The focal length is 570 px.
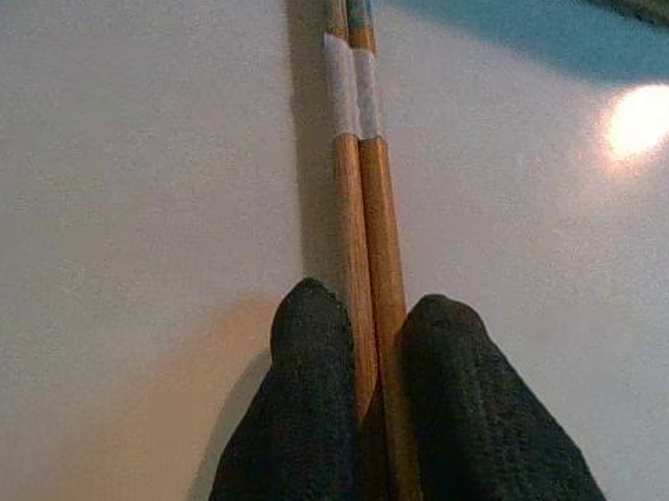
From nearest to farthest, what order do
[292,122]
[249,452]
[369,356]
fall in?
[249,452] → [369,356] → [292,122]

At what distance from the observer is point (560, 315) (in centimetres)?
12.1

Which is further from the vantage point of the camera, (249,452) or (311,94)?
(311,94)

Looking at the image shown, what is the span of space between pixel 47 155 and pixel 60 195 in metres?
0.014

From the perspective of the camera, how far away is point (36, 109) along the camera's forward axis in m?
0.148

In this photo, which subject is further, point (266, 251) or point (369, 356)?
point (266, 251)

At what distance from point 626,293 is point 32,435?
12.7cm

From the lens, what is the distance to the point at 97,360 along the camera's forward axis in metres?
0.113

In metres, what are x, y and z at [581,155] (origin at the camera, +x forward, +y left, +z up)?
(0.145, -0.063, 0.024)

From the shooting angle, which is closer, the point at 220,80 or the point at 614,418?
the point at 614,418

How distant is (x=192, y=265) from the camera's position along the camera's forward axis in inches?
4.89

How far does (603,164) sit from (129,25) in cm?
13.5

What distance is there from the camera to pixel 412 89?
15.4 cm

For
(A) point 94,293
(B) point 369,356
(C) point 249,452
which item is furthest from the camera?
(A) point 94,293

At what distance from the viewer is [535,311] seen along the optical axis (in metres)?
0.121

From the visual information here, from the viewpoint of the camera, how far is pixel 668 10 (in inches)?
6.68

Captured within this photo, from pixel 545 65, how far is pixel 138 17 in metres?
0.117

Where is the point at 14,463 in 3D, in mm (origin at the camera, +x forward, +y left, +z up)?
(102, 60, -40)

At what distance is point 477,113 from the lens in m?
0.151

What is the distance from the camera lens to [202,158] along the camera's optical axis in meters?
0.141

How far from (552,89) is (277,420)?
0.131m

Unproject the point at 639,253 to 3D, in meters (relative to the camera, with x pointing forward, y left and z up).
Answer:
(0.130, -0.070, -0.001)

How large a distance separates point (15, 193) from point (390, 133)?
93 millimetres
